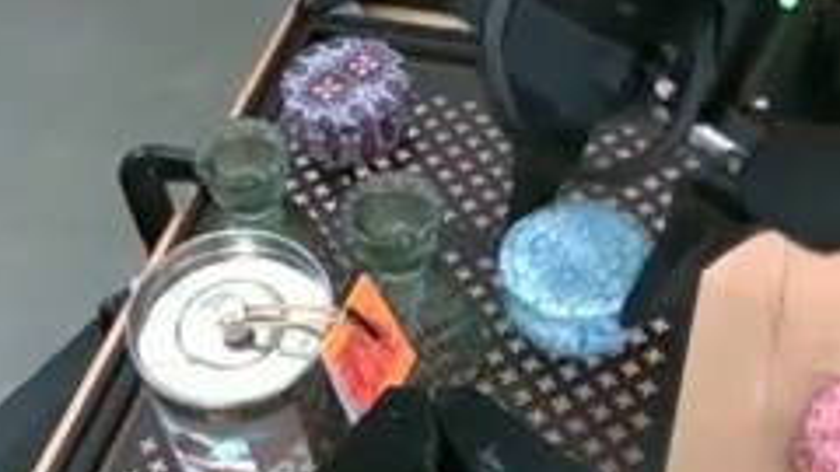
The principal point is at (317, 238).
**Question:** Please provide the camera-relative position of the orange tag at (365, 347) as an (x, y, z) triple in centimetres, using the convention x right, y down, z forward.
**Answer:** (1.7, 3.9, 40.8)

